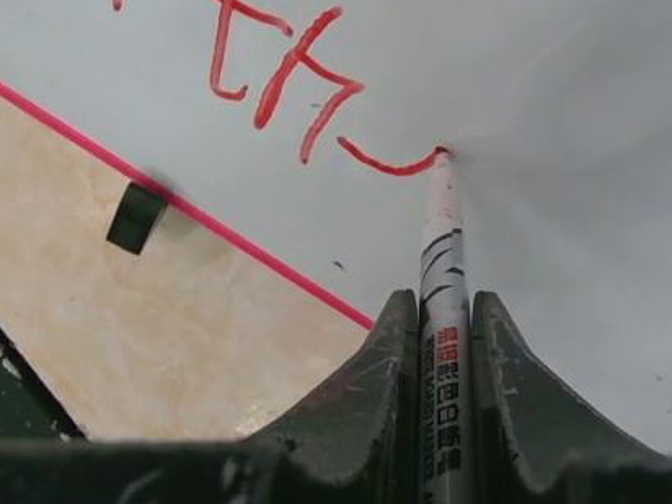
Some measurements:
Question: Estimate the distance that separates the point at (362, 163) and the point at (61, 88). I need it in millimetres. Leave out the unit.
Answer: 110

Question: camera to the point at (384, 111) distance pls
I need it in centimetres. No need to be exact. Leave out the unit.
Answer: 19

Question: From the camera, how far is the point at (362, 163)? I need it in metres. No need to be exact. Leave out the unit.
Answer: 0.21

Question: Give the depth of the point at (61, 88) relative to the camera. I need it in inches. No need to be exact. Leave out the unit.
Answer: 10

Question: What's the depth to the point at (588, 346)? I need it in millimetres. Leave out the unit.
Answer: 217

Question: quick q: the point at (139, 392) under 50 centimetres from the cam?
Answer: yes

